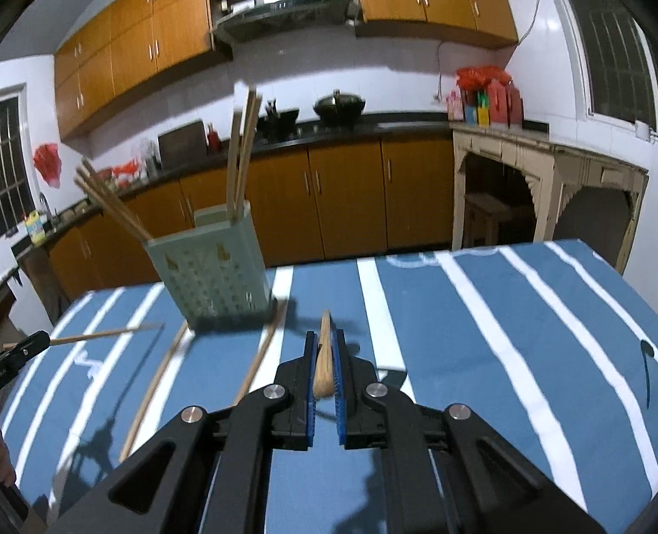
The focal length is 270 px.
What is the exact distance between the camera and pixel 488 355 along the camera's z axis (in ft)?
0.780

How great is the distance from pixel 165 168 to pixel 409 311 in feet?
6.971

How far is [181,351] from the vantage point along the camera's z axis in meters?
0.300

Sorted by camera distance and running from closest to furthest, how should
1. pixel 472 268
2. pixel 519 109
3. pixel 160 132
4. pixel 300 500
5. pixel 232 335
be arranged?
pixel 300 500
pixel 232 335
pixel 472 268
pixel 519 109
pixel 160 132

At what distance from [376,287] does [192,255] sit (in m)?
0.243

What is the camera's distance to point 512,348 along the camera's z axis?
23.6 cm

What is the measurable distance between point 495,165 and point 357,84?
1.062 metres

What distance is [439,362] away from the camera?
246 millimetres

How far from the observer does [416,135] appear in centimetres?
122.3

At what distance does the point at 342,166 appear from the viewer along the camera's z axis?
4.332 ft

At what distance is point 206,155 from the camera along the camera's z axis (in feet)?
5.597

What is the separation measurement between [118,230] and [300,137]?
1.407m

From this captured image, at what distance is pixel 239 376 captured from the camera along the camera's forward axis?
0.862 feet

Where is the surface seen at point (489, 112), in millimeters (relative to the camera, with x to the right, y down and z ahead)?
(1088, -1051, 1335)

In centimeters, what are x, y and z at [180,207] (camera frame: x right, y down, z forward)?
(-88.6, -36.1, 139.7)

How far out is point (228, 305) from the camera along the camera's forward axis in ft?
1.027

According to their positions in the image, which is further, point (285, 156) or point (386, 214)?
point (386, 214)

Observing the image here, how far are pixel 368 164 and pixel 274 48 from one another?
115.9cm

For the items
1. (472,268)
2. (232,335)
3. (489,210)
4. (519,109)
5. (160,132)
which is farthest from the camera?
(160,132)

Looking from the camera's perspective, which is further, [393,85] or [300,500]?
[393,85]

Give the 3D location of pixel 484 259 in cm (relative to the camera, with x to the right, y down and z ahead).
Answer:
(26.0, -1.3, 39.2)

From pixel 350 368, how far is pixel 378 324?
22.9 centimetres
